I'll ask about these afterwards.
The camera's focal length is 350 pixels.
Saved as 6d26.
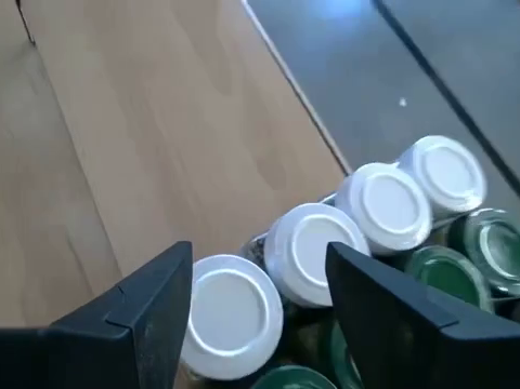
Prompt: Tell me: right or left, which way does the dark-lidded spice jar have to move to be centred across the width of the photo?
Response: left

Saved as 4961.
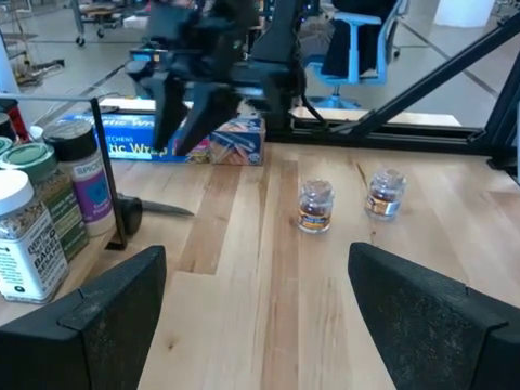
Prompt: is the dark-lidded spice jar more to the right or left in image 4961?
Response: left

